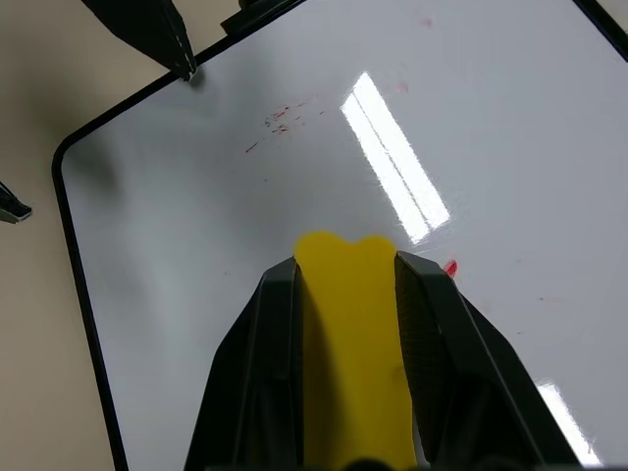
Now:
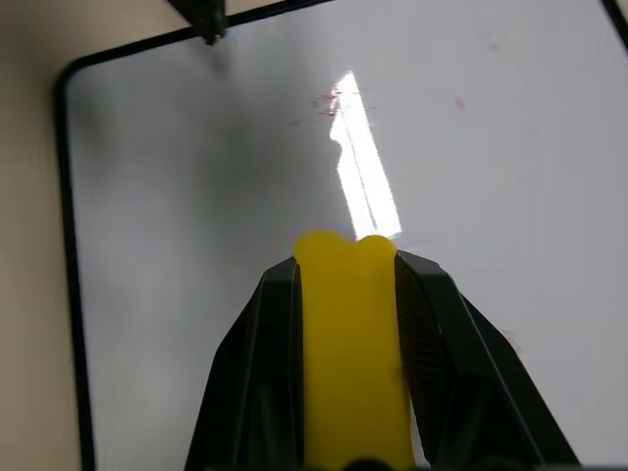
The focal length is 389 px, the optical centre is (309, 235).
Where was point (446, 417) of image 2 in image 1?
on the gripper
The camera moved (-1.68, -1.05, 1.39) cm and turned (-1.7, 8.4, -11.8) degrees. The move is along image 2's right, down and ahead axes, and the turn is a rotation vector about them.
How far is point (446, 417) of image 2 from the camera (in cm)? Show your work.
In image 1: it moves with the camera, so can't triangulate
Depth ~ 6.4 cm
